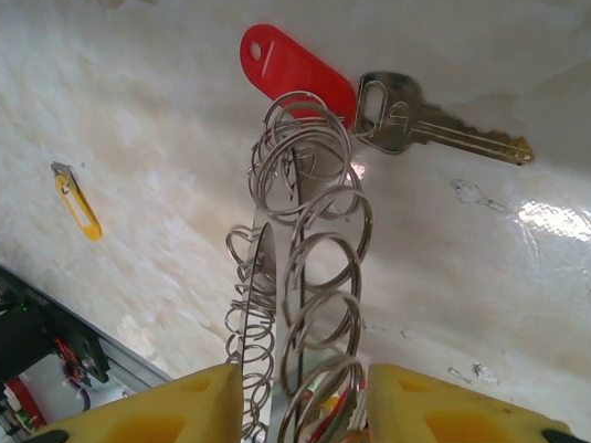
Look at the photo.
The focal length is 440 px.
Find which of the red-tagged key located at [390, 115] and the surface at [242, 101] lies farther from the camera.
I'd go with the surface at [242, 101].
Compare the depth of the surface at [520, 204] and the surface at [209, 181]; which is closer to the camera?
The surface at [520, 204] is in front.
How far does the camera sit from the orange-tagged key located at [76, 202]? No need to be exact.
It's 287 mm away.
